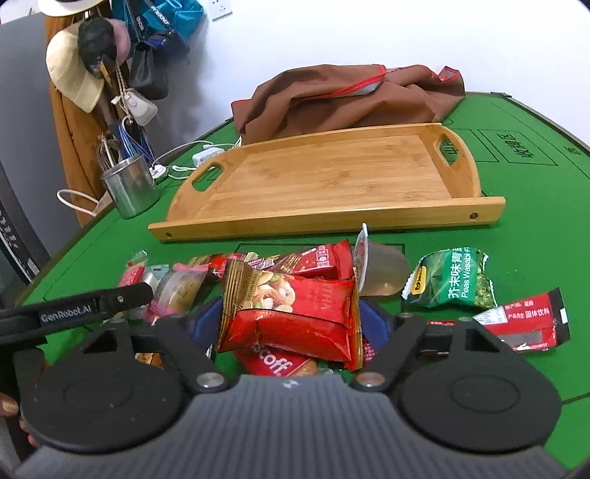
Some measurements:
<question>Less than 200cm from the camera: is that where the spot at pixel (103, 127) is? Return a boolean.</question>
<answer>True</answer>
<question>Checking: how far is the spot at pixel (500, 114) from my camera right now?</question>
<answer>The spot at pixel (500, 114) appears at a camera distance of 0.459m.</answer>
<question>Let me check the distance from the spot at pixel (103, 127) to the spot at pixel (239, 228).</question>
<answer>The straight-line distance between the spot at pixel (103, 127) and the spot at pixel (239, 228) is 0.915m.</answer>
